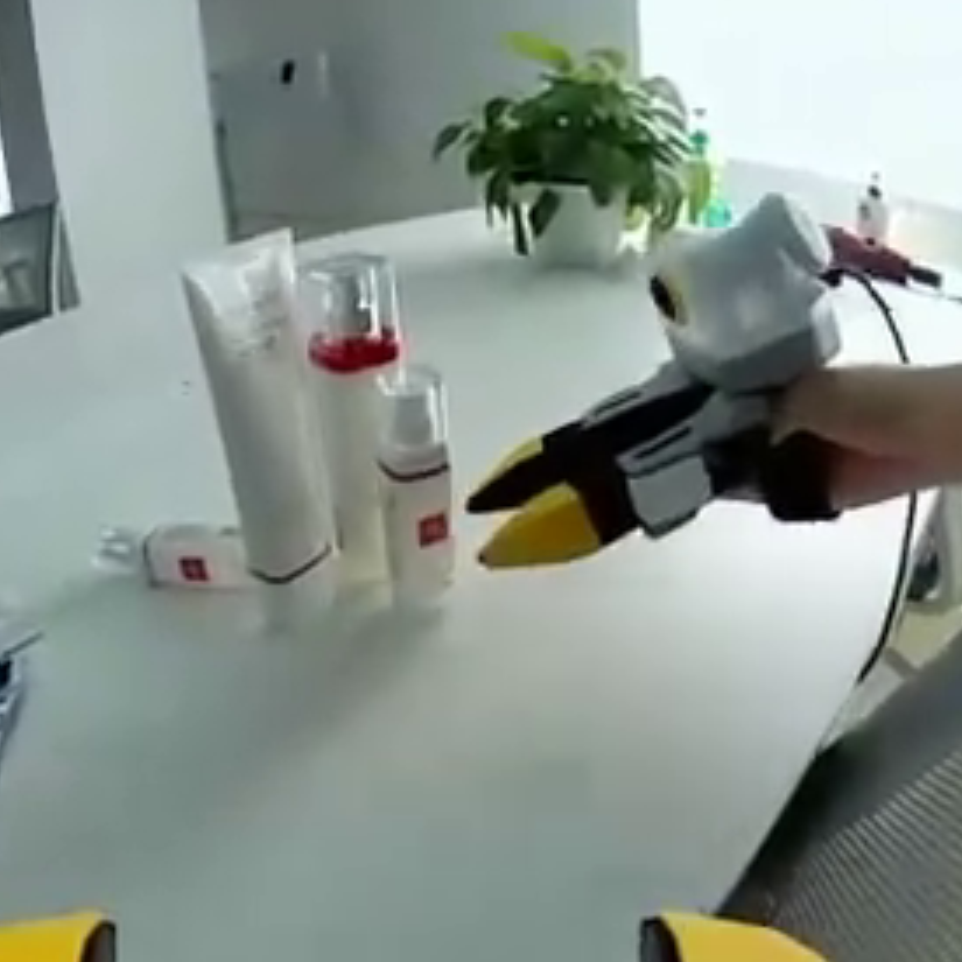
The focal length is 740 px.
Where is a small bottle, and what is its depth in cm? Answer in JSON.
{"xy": [418, 460], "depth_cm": 31.4}
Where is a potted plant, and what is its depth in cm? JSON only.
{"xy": [589, 155], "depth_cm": 82.7}
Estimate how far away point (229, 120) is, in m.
3.148
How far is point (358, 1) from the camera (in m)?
2.412
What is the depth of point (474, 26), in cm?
219.5
